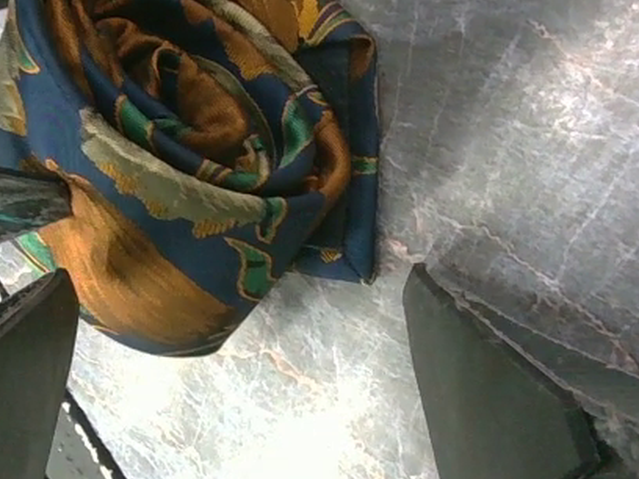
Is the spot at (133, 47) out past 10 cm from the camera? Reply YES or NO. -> YES
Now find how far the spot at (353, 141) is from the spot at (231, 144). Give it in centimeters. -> 3.1 cm
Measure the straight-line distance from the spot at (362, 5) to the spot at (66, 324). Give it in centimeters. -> 9.7 cm
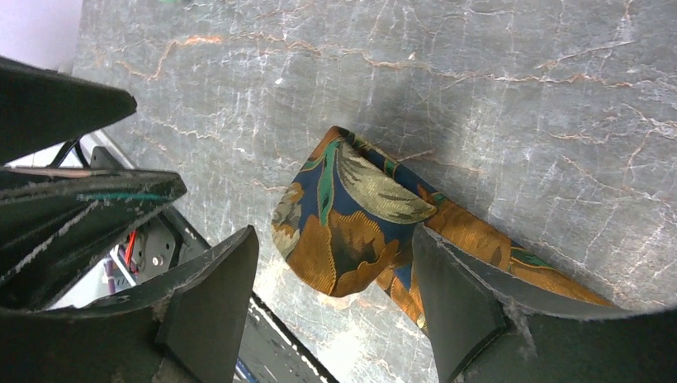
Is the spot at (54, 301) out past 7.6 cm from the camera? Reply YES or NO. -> YES
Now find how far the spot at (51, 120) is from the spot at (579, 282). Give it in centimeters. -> 26.6 cm
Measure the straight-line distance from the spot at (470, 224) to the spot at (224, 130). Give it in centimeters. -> 21.5 cm
